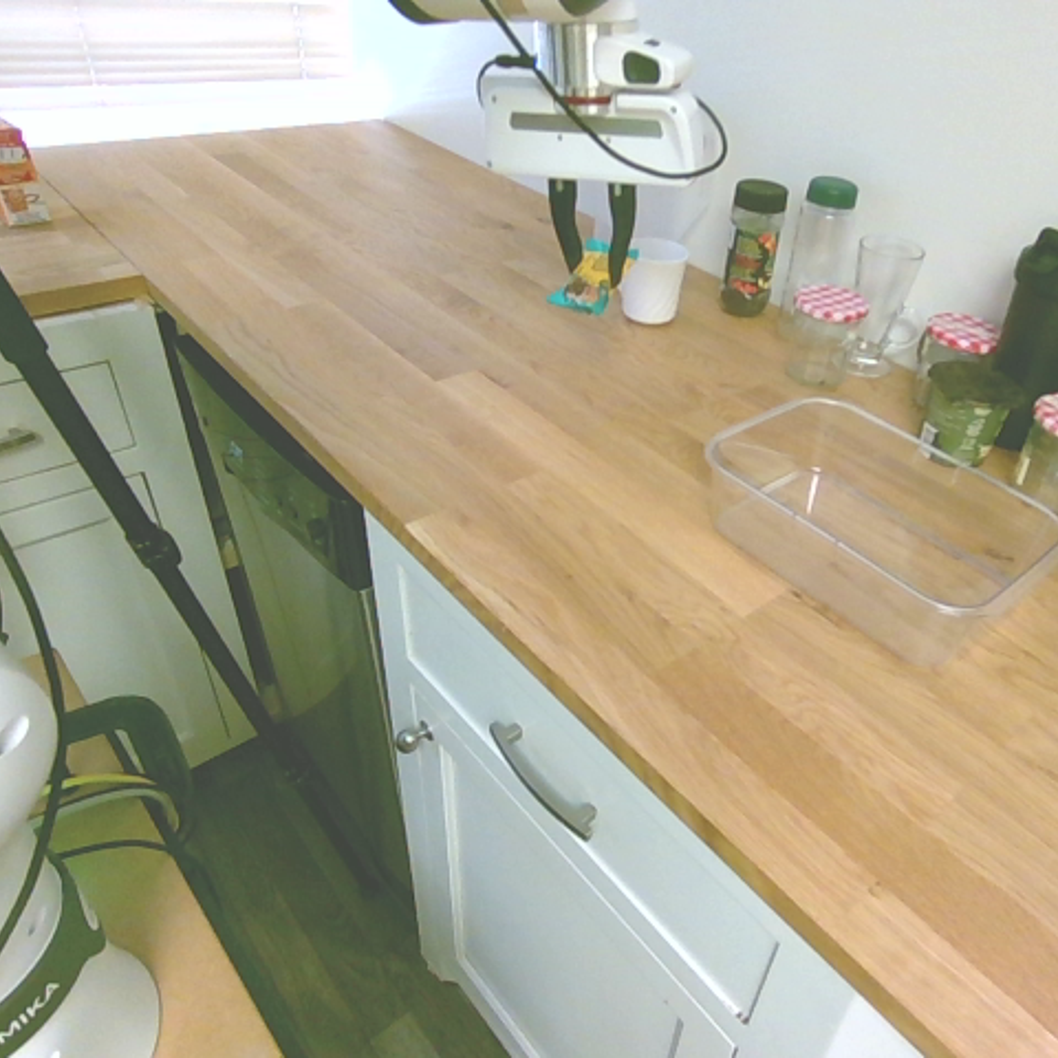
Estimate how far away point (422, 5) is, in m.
0.638
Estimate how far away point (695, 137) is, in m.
0.730
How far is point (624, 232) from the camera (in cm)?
79.8
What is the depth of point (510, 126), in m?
0.769
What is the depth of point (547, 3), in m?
0.609
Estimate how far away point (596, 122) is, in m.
0.746
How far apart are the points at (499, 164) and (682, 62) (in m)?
0.191
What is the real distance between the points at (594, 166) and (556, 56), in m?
0.093
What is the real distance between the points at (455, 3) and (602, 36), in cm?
12.0
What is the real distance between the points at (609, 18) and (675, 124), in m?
0.092
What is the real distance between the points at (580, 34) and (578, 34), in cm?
0.2
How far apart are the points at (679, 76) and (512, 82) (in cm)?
15.2
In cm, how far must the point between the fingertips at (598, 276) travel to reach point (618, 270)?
3.0
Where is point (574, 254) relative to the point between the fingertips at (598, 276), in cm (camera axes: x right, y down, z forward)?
-2.2, -1.6, -1.6
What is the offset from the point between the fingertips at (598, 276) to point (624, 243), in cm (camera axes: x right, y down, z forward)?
2.6, -2.2, -3.0
